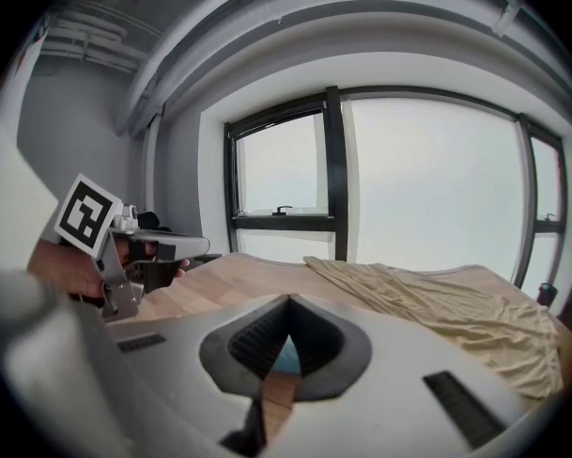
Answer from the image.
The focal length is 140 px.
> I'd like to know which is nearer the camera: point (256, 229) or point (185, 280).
point (185, 280)
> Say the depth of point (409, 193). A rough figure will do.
Roughly 694 mm.
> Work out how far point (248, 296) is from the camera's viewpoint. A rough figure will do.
429 mm or so.
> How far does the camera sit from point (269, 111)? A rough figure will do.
I'd estimate 905 mm.
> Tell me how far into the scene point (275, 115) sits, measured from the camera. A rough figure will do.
881 mm, roughly.
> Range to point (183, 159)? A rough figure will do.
About 970 mm.
